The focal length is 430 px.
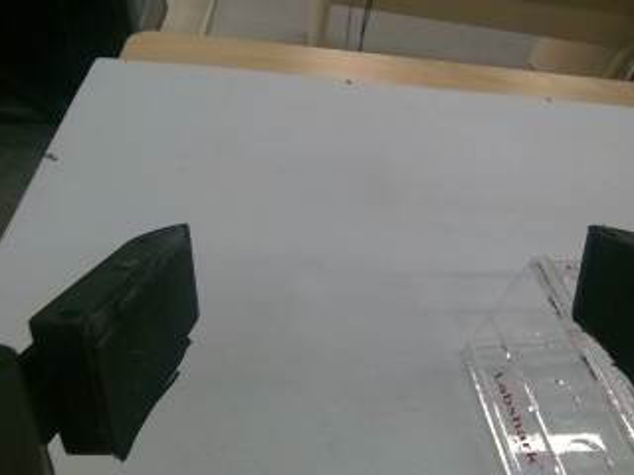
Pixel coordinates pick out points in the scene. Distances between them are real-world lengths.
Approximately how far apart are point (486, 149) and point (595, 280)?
26.6cm

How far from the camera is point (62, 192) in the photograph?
0.25 m

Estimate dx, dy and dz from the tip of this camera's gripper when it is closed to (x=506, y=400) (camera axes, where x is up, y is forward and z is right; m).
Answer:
(-0.068, 0.069, 0.065)

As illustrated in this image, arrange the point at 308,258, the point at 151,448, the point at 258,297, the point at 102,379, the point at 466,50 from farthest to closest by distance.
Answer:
the point at 466,50, the point at 308,258, the point at 258,297, the point at 151,448, the point at 102,379

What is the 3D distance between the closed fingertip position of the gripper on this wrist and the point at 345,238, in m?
0.14

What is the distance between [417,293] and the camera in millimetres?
231

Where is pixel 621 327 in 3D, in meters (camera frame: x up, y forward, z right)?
(-0.019, 0.085, 0.063)

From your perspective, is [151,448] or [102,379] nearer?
[102,379]

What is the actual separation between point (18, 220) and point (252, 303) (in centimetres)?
13.1

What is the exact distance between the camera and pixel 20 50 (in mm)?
1145

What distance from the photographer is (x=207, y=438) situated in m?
0.17

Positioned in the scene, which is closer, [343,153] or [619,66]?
[343,153]

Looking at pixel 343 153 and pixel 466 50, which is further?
pixel 466 50

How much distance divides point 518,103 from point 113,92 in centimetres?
34.5

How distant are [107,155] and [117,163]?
1.1cm

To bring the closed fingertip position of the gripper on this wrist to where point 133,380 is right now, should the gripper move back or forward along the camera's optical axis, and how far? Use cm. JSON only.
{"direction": "back", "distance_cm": 4.1}

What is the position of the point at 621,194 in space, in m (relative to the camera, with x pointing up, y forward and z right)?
(0.033, 0.318, 0.235)

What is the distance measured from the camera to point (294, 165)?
0.952 feet

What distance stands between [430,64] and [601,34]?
4.914 ft

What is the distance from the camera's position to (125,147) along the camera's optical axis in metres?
0.28

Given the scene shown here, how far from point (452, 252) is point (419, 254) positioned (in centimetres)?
2.2

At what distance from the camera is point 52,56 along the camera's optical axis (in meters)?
1.16

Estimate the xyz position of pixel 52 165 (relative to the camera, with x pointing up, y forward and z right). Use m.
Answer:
(0.043, 0.262, -0.156)

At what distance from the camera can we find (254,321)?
20.9cm

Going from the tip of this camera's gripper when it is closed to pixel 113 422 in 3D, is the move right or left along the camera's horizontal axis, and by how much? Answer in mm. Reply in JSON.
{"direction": "left", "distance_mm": 46}

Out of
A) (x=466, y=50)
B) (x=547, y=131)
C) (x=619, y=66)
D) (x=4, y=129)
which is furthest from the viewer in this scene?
(x=466, y=50)

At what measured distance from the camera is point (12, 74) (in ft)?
3.89
